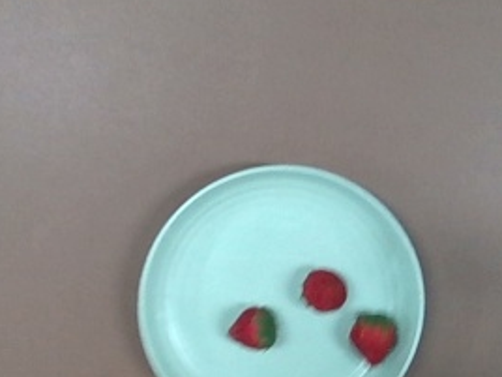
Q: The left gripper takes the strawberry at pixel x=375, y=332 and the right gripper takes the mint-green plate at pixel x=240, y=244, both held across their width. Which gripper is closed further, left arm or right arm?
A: left arm
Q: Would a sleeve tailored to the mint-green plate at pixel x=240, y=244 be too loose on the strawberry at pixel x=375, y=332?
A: yes
